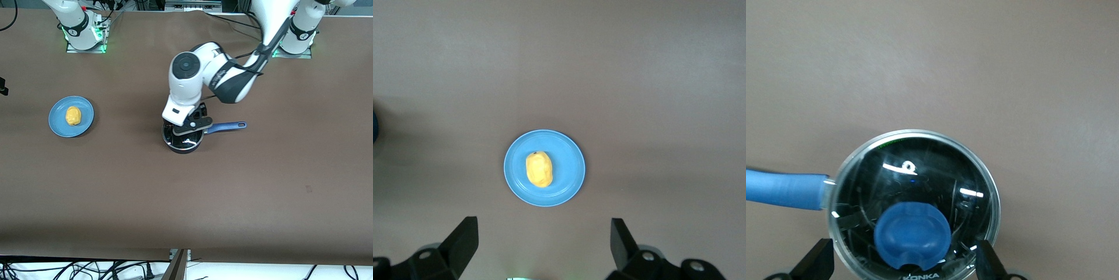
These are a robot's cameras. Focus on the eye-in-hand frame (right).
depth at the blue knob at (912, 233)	19 cm
